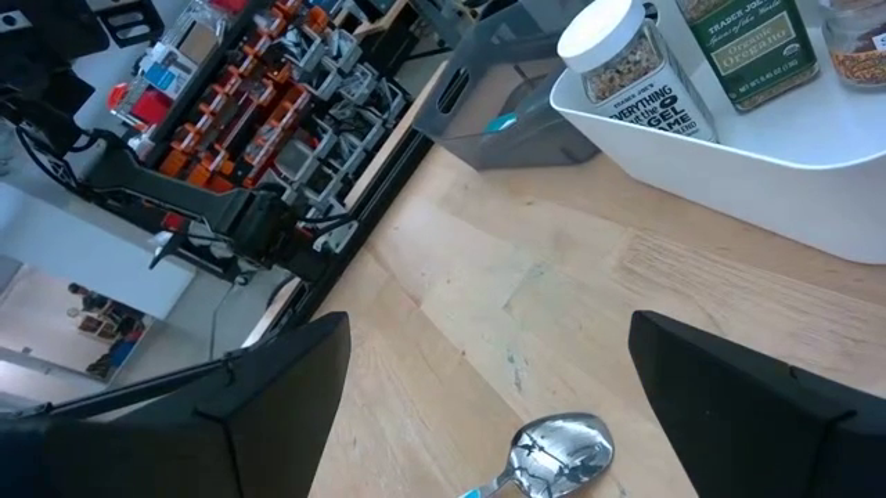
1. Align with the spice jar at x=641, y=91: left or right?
The spice jar at x=641, y=91? right.
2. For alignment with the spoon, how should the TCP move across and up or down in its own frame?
Go 5.2 centimetres to the right and 12.6 centimetres down.
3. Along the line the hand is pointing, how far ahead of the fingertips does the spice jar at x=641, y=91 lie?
Around 15.9 centimetres forward.
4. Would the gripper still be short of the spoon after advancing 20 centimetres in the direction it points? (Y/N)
N
